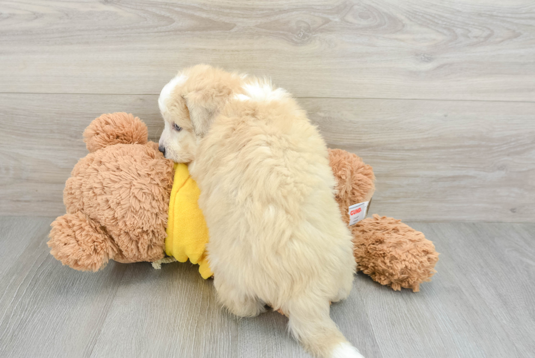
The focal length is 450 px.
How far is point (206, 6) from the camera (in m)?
0.54
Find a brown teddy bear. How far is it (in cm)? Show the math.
Location: (154, 183)
Edges: (64, 192), (433, 246)
Span in the image = sqrt((433 - 64)^2 + (246 - 192)^2) = 373 px
Physical span: about 41.4 cm
Depth = focal length * physical span / span in the image = 450 * 41.4 / 373 = 49.9 cm
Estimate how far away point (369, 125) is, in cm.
60.6
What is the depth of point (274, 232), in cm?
42.0
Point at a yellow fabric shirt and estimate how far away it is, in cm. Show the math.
Location: (186, 223)
Edges: (178, 164), (202, 277)
Span in the image = sqrt((202 - 178)^2 + (277 - 164)^2) = 116 px
Physical span: about 12.9 cm
Depth = focal length * physical span / span in the image = 450 * 12.9 / 116 = 50.0 cm
